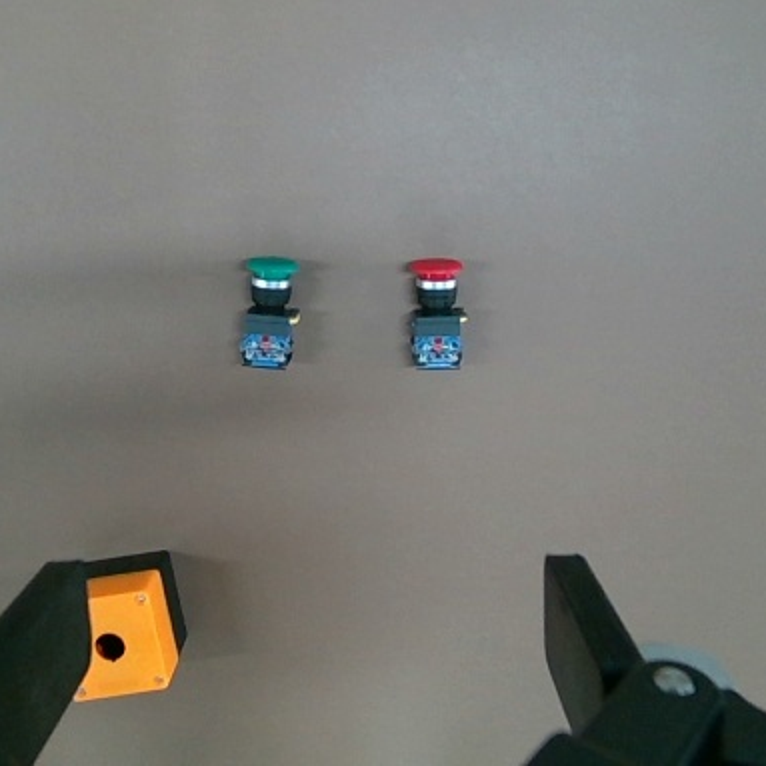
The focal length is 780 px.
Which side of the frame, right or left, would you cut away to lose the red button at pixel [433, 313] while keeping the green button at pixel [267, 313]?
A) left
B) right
B) right
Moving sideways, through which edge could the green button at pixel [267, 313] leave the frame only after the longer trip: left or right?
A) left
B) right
B) right
